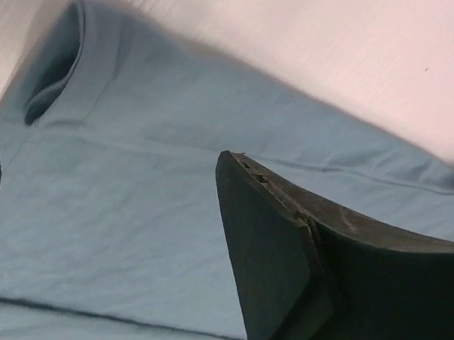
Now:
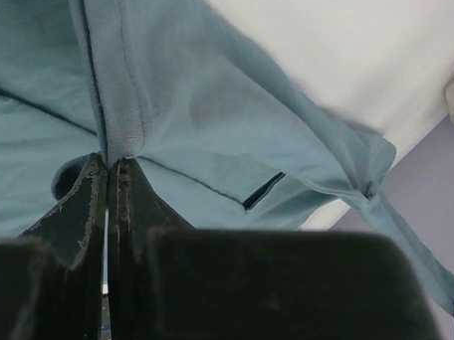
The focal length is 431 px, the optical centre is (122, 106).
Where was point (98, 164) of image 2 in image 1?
on the gripper
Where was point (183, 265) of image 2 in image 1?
on the gripper
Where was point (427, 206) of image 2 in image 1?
out of view
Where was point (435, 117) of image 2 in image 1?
out of view
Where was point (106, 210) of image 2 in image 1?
on the gripper
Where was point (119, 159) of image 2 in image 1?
on the gripper
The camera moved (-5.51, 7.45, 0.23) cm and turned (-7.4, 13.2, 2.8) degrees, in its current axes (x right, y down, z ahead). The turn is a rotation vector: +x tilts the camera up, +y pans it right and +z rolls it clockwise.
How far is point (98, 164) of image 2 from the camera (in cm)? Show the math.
Same point in image 1: it moves with the camera, so can't triangulate
Estimated depth ≈ 12.5 cm
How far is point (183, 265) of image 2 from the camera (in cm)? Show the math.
Same point in image 1: it moves with the camera, so can't triangulate
Estimated depth ≈ 3.2 cm
